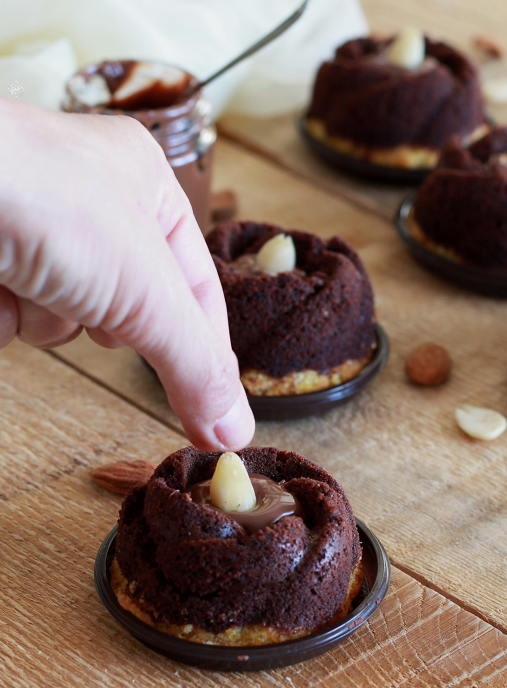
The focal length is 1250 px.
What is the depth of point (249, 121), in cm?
73.7
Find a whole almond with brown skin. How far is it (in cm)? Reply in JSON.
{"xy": [123, 475], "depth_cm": 41.6}
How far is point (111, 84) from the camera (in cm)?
54.2
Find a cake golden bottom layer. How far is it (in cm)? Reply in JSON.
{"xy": [230, 633], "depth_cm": 33.9}
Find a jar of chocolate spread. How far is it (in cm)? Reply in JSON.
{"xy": [157, 116], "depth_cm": 51.4}
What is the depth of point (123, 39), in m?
0.62
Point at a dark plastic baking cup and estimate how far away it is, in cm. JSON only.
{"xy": [255, 651], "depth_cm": 33.4}
